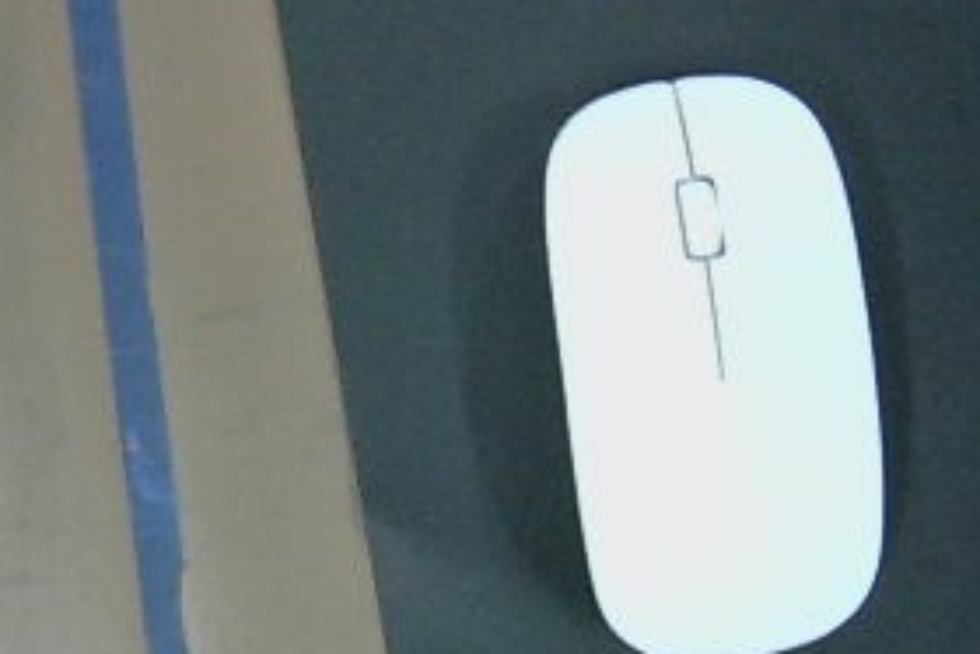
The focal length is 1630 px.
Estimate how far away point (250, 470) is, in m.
0.331
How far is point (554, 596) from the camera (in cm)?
33.2
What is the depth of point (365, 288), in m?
0.325
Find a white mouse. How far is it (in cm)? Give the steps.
Position in the image: (708, 295)
Opposite edges: (566, 385), (868, 350)
Span in the image = √((868 - 566)² + (385 - 350)²) = 304 px
Actual span ≈ 5.7 cm
Distance = focal length × actual span / span in the image = 1630 × 5.7 / 304 = 30.6 cm
